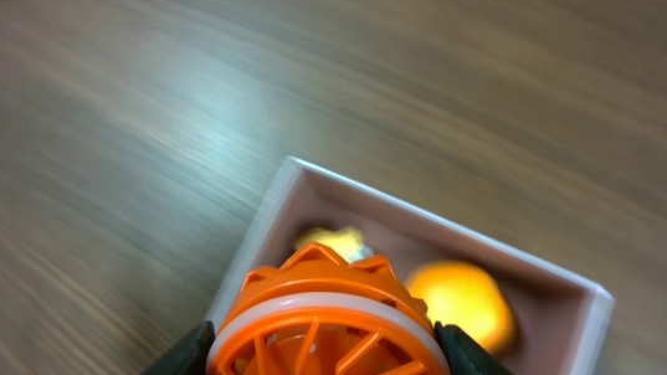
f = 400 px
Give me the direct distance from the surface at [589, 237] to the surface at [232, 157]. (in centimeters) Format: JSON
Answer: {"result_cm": 29.8}
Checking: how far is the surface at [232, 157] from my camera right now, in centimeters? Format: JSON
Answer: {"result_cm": 36.0}
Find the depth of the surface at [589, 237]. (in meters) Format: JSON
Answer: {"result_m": 0.306}
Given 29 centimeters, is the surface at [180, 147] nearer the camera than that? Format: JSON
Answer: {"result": false}
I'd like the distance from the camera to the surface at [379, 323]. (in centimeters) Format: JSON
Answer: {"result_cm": 7.5}
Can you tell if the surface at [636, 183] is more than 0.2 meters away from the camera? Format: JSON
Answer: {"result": true}
